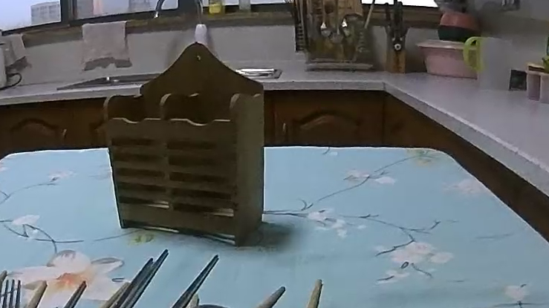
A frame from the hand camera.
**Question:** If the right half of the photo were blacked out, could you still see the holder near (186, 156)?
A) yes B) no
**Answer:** A

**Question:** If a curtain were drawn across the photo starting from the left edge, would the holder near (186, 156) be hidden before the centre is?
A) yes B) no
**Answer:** A

